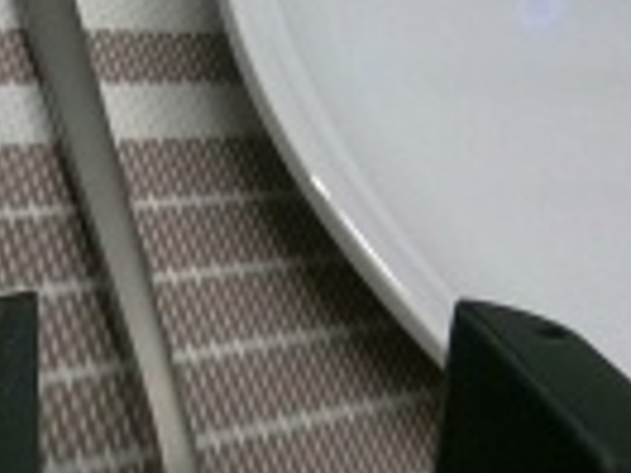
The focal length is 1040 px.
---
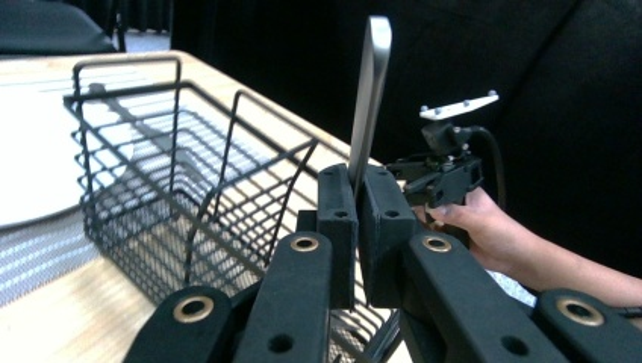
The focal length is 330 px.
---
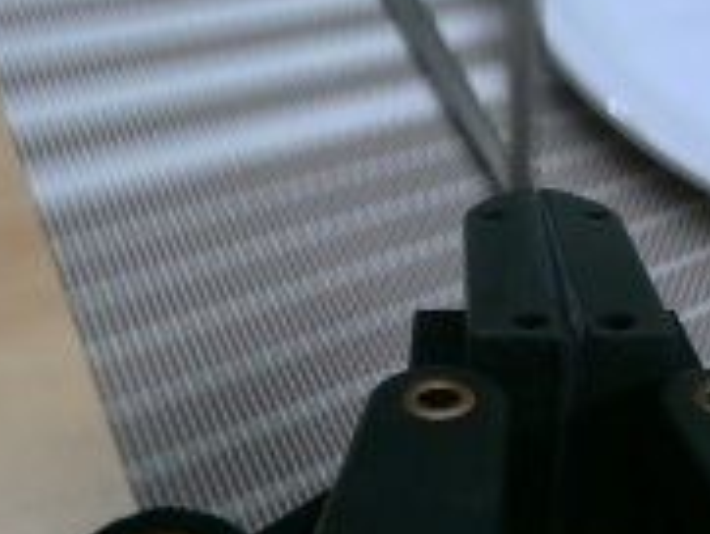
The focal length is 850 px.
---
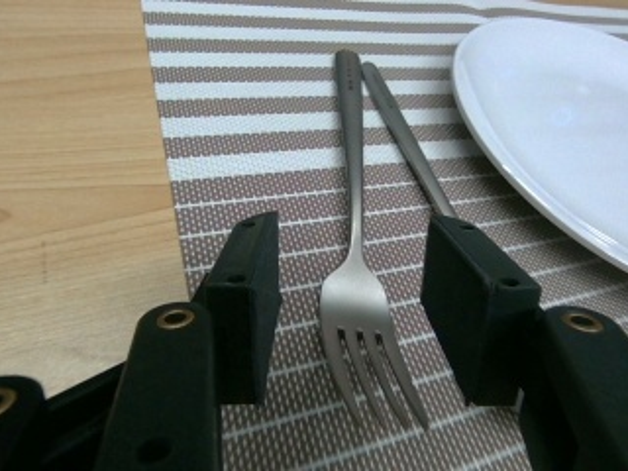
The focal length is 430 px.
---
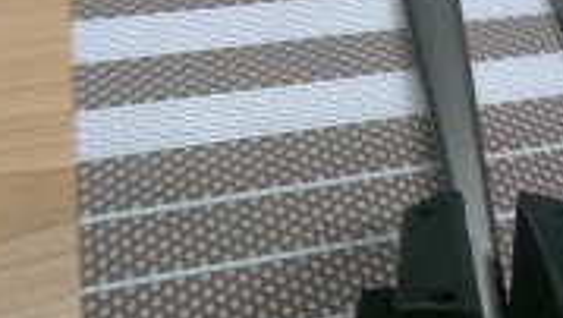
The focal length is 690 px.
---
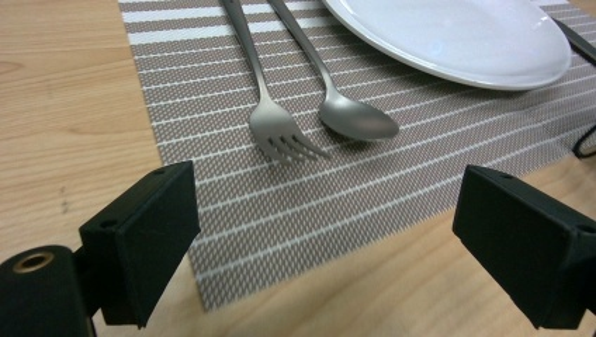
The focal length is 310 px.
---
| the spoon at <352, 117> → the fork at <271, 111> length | 4.2 cm |
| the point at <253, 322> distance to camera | 10.5 cm |
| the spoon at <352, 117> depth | 16.1 cm |
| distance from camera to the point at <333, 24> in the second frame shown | 120.9 cm |
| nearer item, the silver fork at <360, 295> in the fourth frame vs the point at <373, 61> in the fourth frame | The silver fork at <360, 295> in the fourth frame |
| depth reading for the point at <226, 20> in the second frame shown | 133.5 cm |
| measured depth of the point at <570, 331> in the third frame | 8.0 cm |
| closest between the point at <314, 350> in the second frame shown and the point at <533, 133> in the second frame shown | The point at <314, 350> in the second frame shown |
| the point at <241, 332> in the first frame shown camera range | 15.0 cm |
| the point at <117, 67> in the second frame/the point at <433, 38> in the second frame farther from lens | The point at <433, 38> in the second frame |
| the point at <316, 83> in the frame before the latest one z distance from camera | 13.8 cm |
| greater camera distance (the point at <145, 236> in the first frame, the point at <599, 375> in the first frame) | The point at <145, 236> in the first frame |
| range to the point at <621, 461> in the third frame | 7.9 cm |
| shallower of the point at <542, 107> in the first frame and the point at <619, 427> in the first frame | The point at <619, 427> in the first frame |
